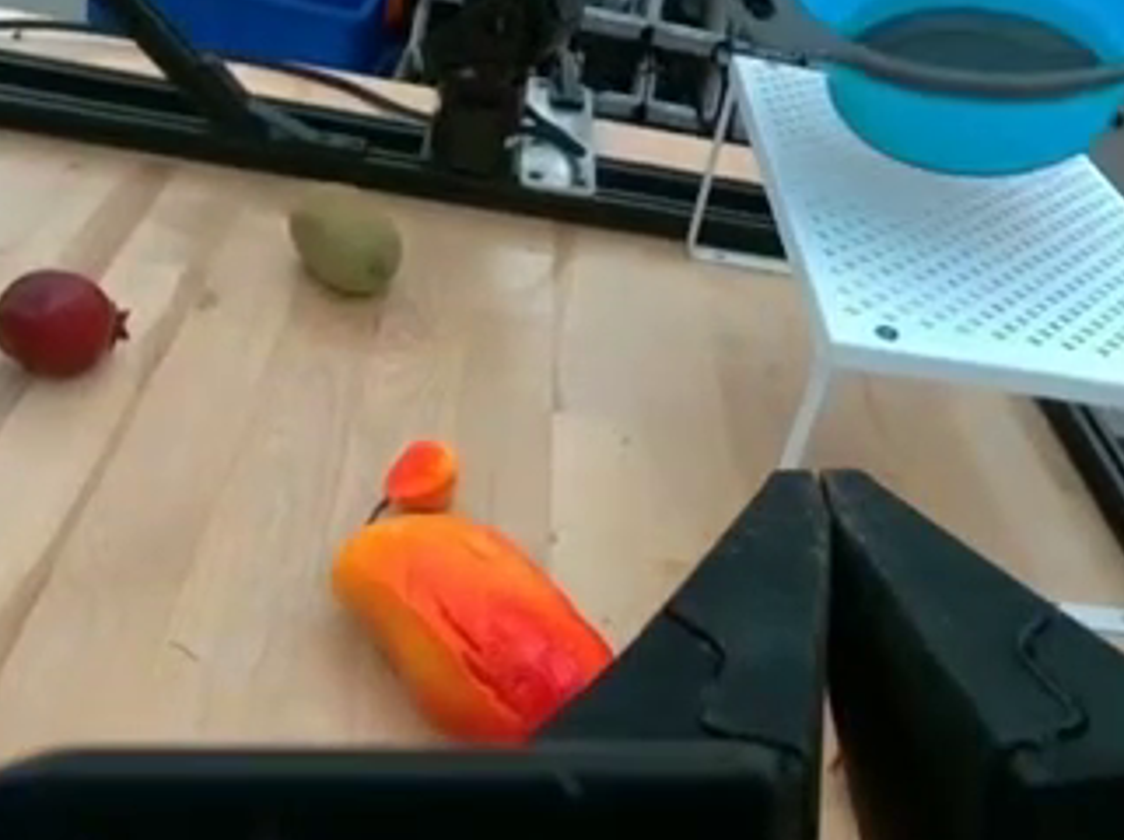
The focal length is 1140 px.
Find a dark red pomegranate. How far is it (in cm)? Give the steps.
Location: (54, 327)
Endpoints: (14, 282), (94, 361)
Apparent size = sqrt((94 - 14)^2 + (361 - 282)^2) = 112 px
Real size: about 4.7 cm
Depth = focal length * real size / apparent size = 1140 * 4.7 / 112 = 47.8 cm
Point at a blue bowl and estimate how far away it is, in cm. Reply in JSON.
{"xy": [989, 36], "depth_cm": 57.6}
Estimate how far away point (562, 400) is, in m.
0.584
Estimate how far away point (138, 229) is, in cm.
62.2
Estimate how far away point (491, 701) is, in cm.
37.6
